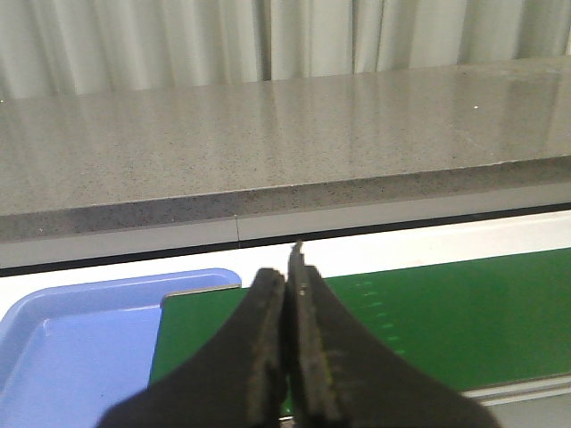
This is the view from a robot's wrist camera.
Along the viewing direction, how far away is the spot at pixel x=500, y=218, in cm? 67.4 centimeters.
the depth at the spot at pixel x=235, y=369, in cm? 7.1 centimeters.
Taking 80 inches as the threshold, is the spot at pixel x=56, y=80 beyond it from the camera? No.
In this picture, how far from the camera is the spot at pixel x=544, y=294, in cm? 41.3 centimeters.
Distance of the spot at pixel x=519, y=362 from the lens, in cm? 34.9 centimeters.
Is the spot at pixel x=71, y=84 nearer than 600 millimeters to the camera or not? No.
